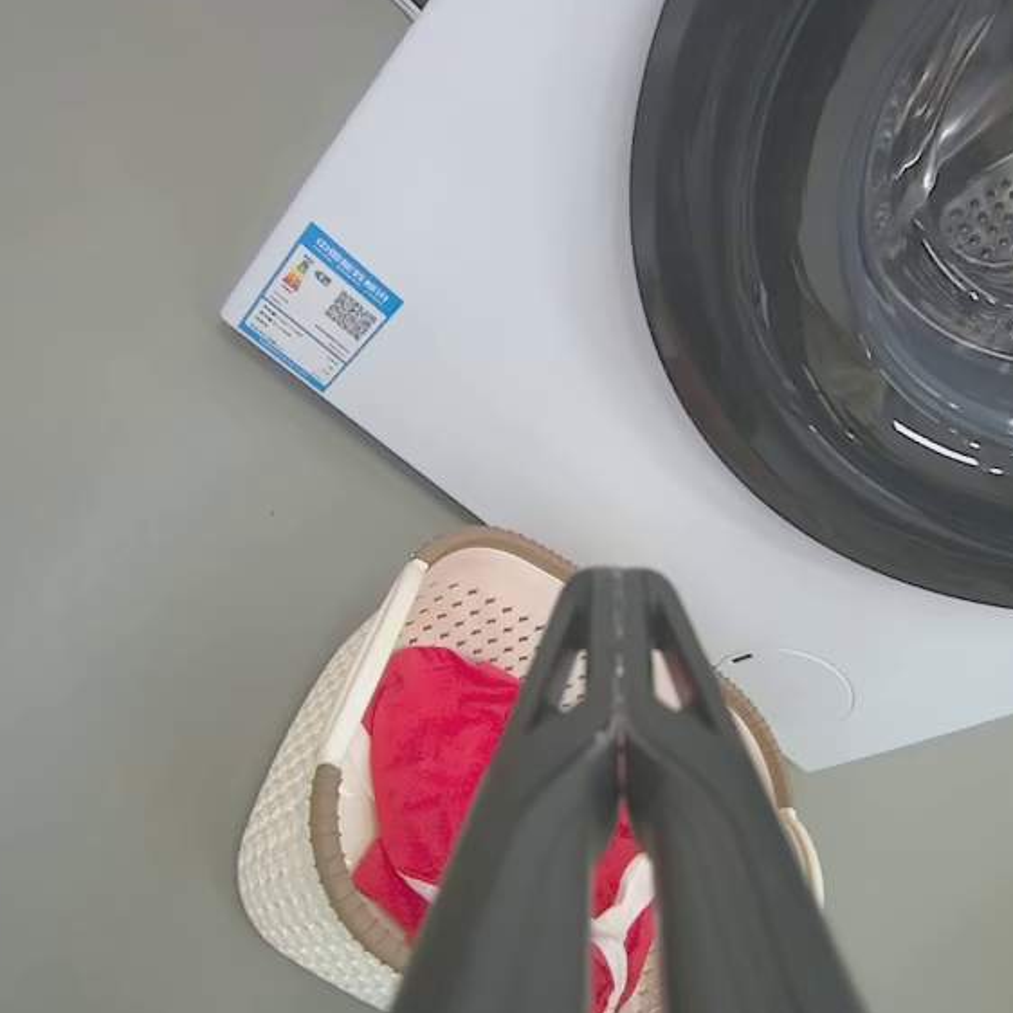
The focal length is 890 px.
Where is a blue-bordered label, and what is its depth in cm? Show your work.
Location: (325, 303)
Endpoints: (274, 275), (363, 345)
Apparent size = √((363 − 274)² + (345 − 275)²) = 113 px
Physical size ≈ 7.1 cm
Distance from the camera = focal length × physical size ÷ apparent size = 890 × 7.1 ÷ 113 = 55.9 cm
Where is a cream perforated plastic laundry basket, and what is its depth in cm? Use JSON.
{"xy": [469, 601], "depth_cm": 56.4}
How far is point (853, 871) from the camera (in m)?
0.850
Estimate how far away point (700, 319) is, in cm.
48.7
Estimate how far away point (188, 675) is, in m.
0.508
